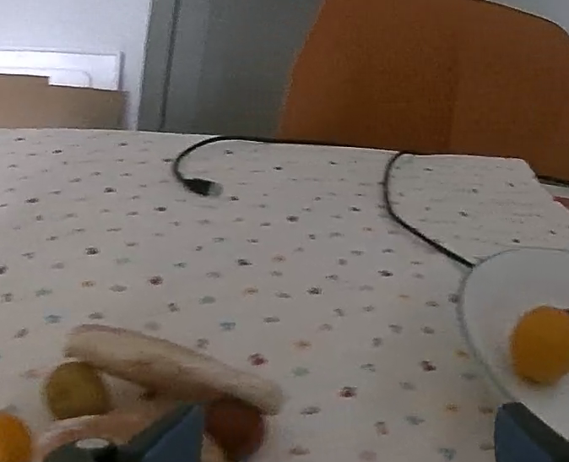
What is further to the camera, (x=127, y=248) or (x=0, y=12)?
(x=0, y=12)

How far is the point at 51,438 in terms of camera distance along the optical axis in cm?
21.1

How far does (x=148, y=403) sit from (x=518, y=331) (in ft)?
0.579

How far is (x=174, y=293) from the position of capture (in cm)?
33.4

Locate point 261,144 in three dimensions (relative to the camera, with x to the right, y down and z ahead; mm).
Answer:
(-21, -76, 558)

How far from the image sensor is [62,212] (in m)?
0.395

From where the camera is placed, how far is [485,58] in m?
0.797

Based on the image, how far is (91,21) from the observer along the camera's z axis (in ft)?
5.193

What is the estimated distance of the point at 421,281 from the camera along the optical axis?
384mm

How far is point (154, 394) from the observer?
0.269 metres

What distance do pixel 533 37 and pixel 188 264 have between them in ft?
2.155

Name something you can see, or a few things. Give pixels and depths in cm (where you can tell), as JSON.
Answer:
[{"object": "black cable", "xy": [434, 241]}, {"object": "counter", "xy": [21, 242], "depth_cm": 35.3}, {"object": "dark red fruit", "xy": [238, 426], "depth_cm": 23.3}, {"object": "small orange fruit", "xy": [2, 438], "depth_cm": 20.7}]

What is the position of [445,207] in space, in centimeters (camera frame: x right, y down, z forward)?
(12.9, -2.0, 49.5)

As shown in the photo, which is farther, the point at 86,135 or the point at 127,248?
the point at 86,135

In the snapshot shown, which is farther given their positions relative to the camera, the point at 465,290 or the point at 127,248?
the point at 127,248

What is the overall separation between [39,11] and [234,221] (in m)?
1.413

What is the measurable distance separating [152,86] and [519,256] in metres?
1.486

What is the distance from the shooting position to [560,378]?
0.285 m
